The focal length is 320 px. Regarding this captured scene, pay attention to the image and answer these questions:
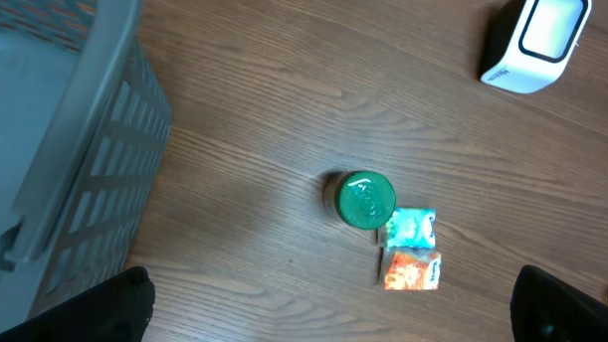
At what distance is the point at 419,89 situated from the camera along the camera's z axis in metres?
0.456

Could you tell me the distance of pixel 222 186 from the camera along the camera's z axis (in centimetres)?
41.4

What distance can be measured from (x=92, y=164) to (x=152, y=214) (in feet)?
0.742

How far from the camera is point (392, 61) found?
0.452 metres

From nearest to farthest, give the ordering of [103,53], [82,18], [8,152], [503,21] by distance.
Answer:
[103,53] < [82,18] < [8,152] < [503,21]

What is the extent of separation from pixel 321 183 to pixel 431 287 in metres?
0.196

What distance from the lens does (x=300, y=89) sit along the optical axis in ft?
1.420

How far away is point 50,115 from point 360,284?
0.426 meters

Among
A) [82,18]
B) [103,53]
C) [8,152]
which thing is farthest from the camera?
[8,152]

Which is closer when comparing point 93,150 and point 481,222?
point 93,150

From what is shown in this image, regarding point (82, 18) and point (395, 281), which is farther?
point (395, 281)

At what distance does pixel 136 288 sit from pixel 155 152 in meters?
0.291

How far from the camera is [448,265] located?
45.2 cm

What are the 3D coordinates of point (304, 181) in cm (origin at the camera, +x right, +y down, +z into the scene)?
(0.0, 1.4, 42.9)

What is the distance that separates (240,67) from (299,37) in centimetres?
8.9

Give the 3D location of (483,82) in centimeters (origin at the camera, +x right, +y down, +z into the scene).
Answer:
(26.5, -13.2, 47.0)

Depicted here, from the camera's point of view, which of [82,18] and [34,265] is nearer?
[34,265]

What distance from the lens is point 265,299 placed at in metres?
0.417

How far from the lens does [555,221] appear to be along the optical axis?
0.479m

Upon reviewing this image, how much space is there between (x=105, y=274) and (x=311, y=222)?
0.234m

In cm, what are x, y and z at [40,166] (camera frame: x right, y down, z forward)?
(-10.7, -0.2, 13.2)

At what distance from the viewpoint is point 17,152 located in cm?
36.0

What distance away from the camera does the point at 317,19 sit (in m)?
0.440
